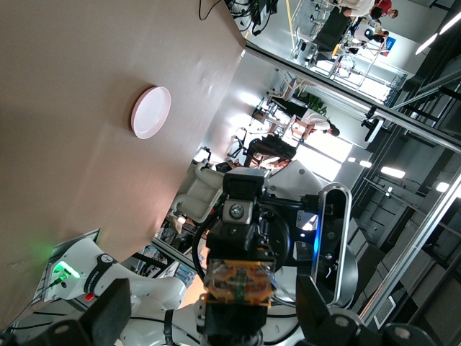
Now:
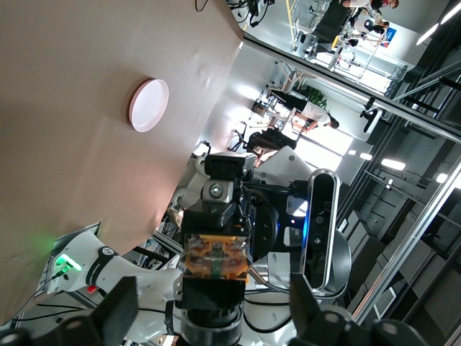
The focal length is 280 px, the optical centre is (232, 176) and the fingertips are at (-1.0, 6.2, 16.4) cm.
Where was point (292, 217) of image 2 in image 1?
[301, 231]
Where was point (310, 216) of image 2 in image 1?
[321, 231]
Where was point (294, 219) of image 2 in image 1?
[304, 233]
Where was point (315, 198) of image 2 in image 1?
[327, 213]
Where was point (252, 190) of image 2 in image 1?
[264, 205]
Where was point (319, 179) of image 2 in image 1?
[331, 194]
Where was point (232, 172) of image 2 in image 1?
[251, 192]
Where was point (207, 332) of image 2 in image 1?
out of view
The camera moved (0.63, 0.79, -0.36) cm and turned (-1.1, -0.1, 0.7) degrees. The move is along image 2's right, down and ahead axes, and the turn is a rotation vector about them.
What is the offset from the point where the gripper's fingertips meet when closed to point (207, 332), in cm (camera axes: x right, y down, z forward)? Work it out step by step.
Same point in image 1: out of view, so can't triangulate
Estimated depth ≈ 17.1 cm
Right of the camera = (x − centre x) × depth / focal length = (207 − 232) × 17.1 / 280 = -1.5 cm
Down from the camera = (y − centre y) × depth / focal length = (332 − 176) × 17.1 / 280 = 9.5 cm
Offset = (right, down, depth) − fingertips = (-1.5, 9.5, 17.1) − (-1.0, 6.2, 16.4) = (-0.5, 3.3, 0.7) cm
Between the fingers? no
